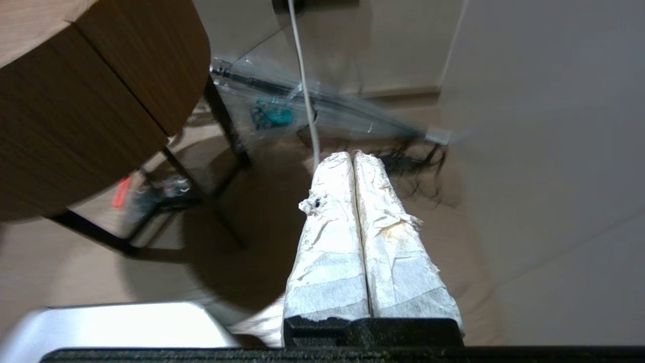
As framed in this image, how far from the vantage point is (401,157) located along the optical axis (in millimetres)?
794

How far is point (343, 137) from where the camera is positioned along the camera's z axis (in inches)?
33.02
